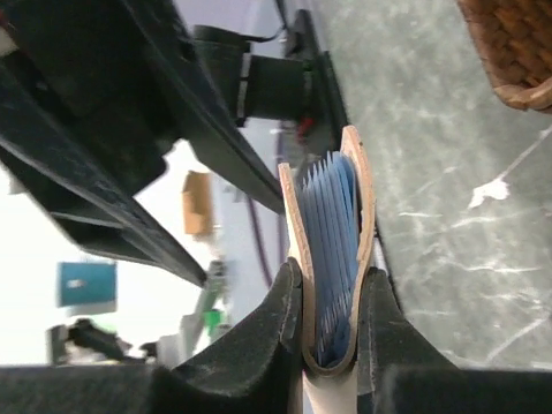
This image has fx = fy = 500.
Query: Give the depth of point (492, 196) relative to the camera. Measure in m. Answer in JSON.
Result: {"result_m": 0.270}
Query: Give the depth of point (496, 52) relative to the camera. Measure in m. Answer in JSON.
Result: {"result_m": 0.166}
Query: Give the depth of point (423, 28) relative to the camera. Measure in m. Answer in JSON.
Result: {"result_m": 0.341}
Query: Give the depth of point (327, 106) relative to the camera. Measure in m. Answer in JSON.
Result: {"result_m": 0.483}
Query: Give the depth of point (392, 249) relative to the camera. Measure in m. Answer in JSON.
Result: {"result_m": 0.376}
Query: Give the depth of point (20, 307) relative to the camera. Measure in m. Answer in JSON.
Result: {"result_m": 2.777}
